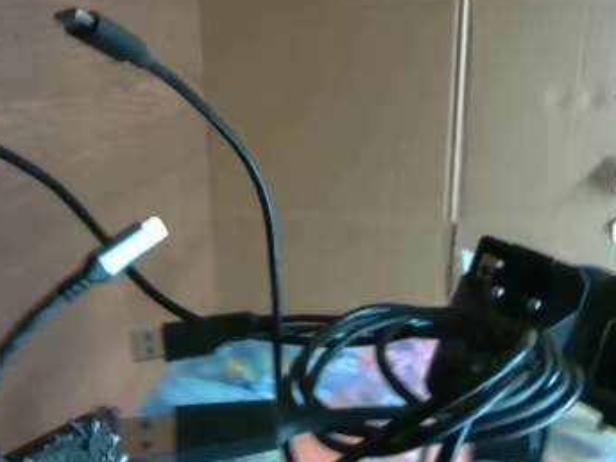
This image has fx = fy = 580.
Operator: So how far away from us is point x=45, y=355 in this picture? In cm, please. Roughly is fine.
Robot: Looks like 64 cm.
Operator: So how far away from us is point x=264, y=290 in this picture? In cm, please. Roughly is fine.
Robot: Looks like 112 cm.
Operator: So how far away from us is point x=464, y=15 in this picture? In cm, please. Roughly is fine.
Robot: Looks like 92 cm.
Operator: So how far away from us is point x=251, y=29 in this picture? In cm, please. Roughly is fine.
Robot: Looks like 99 cm.
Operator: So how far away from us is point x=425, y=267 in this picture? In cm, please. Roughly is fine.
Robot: Looks like 105 cm.
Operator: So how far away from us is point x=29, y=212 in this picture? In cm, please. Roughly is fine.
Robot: Looks like 60 cm.
